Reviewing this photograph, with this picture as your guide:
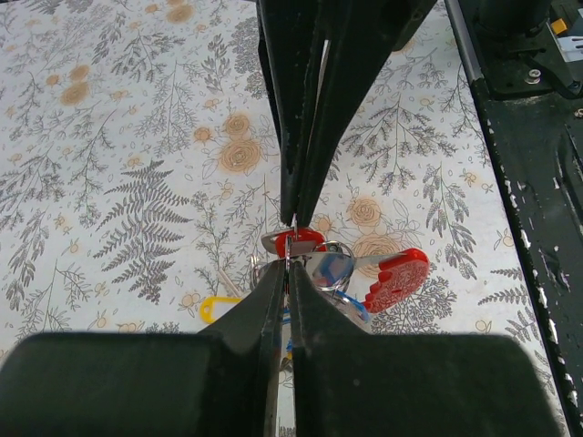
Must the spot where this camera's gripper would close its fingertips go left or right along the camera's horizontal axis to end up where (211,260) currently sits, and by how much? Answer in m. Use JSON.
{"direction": "left", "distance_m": 0.069}

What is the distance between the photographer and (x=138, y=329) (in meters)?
0.297

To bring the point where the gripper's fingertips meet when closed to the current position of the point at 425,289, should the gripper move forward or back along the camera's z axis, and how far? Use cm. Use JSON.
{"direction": "forward", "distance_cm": 12.3}

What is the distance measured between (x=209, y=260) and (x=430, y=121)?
0.247m

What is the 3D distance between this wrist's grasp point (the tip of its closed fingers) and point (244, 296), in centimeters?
15.6

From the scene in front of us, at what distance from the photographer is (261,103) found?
38.9 centimetres

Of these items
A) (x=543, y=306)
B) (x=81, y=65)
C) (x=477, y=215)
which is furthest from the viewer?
(x=81, y=65)

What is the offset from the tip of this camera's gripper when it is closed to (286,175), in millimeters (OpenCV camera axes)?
(1, -35, -26)

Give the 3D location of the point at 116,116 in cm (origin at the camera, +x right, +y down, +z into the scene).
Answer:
(-21.3, -12.8, 42.1)

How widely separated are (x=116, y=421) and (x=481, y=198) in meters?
0.322

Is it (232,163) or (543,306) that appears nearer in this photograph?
(543,306)

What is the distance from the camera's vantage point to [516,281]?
26.4 cm

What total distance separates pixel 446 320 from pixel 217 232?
0.205 meters

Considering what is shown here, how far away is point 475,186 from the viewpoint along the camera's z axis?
30.4 centimetres

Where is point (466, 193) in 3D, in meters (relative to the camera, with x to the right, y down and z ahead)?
(0.149, -0.026, 0.302)

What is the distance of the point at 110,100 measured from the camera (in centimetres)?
43.6

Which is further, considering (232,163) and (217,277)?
(232,163)

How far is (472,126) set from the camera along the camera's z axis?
331 millimetres

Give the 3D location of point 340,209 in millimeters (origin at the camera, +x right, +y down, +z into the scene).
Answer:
(41, -12, 316)

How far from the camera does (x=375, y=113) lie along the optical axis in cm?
35.7

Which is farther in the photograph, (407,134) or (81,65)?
(81,65)

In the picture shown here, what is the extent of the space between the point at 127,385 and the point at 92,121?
1.558ft

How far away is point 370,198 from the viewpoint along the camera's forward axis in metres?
0.316

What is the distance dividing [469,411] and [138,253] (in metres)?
0.341

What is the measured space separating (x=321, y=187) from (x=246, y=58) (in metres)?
0.362

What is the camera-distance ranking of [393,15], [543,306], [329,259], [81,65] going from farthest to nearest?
[81,65], [543,306], [329,259], [393,15]

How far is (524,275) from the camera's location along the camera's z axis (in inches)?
10.52
